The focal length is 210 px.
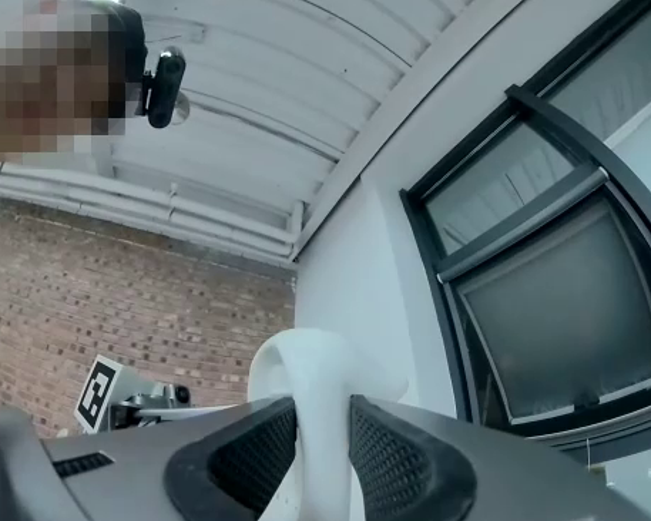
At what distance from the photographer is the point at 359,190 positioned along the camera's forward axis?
4.745ft

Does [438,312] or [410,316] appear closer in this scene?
[410,316]

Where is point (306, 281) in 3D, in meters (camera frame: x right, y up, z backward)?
(-0.154, -0.170, -1.772)

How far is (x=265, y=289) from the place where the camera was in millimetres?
1789

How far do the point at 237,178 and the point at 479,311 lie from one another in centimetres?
188.5

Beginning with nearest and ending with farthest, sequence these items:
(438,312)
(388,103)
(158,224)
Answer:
(438,312) → (388,103) → (158,224)

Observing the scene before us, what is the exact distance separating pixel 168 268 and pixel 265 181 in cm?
103.3

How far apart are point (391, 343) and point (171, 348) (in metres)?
1.363

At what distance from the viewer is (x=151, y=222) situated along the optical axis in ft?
4.640

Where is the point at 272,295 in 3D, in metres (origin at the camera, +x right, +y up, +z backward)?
(-0.453, -0.295, -1.791)

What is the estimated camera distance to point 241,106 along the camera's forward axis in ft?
4.032

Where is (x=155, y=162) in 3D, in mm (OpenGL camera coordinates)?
(-1358, 838, -1428)

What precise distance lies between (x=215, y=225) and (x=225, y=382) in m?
1.136

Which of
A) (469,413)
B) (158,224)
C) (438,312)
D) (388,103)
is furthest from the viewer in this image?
(158,224)

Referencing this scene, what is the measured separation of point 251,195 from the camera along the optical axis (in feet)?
5.905

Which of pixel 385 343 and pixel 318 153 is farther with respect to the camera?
pixel 318 153

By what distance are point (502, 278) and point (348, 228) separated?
0.929 meters

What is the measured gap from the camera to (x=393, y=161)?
1300 millimetres

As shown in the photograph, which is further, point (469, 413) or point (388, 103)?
point (388, 103)

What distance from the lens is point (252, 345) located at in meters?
1.465

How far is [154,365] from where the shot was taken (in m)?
1.047

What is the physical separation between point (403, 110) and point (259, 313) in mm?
1713

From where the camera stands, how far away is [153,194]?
1250 millimetres
